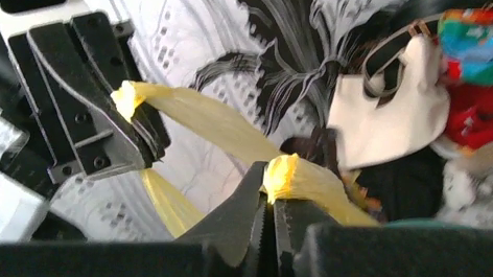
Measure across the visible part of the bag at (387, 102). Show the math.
Actual size ≈ 21.2 cm
Edges: (374, 52), (402, 156)
Size in pixels = √((402 - 374)² + (156 - 52)²) = 108 px
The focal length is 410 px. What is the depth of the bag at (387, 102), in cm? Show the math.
Distance = focal length · actual size / size in pixels = 410 · 21.2 / 108 = 80.5 cm
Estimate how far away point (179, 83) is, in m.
0.814
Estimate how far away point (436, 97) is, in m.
0.674
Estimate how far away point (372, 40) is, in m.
0.918
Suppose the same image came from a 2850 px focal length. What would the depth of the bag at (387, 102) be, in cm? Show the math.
Distance = focal length · actual size / size in pixels = 2850 · 21.2 / 108 = 559.4 cm
